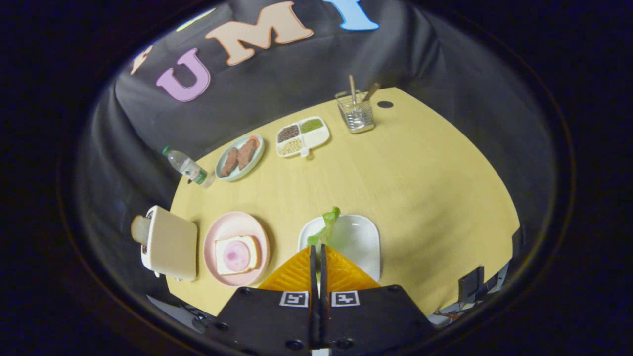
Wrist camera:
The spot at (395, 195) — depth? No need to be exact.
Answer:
288 mm
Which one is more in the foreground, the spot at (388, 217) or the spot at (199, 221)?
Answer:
the spot at (388, 217)
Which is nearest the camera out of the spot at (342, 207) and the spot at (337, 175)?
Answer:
the spot at (342, 207)
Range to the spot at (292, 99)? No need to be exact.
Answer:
627 mm
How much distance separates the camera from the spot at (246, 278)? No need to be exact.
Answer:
255 mm
